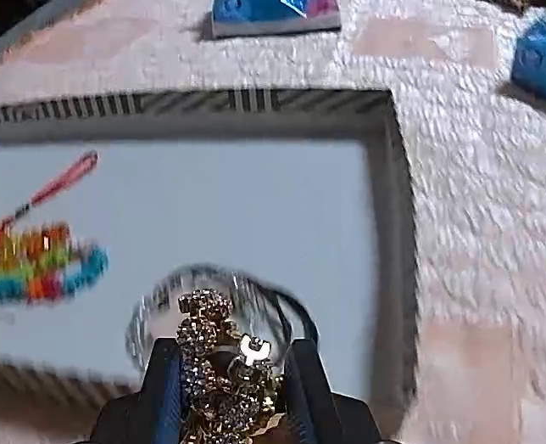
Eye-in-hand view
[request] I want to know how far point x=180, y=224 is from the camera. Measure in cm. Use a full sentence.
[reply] The estimated depth of point x=180, y=224 from the camera is 30.8 cm.
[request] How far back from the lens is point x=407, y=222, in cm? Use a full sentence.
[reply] The camera is separated from point x=407, y=222 by 25.4 cm.
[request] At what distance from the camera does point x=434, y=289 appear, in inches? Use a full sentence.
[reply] Looking through the camera, point x=434, y=289 is about 10.3 in away.
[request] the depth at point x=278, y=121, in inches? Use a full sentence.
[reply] Looking through the camera, point x=278, y=121 is about 14.3 in away.
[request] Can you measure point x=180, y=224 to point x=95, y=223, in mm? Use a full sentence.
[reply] The vector from point x=180, y=224 to point x=95, y=223 has a length of 57 mm.
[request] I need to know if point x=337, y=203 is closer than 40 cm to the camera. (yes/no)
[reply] Yes
